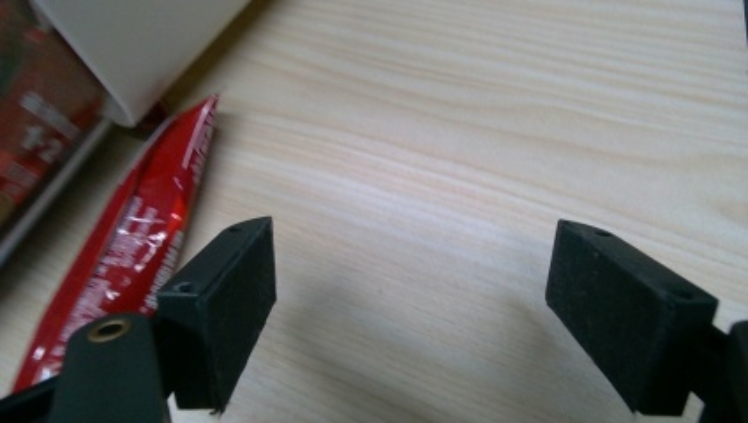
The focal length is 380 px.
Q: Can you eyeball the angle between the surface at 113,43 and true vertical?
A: 0 deg
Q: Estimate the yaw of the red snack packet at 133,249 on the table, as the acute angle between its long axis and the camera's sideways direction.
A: 79 deg
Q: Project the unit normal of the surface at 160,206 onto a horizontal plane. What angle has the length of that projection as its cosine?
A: 80 deg
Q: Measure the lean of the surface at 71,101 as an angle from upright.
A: 1 deg
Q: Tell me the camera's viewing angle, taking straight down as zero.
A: 30 deg
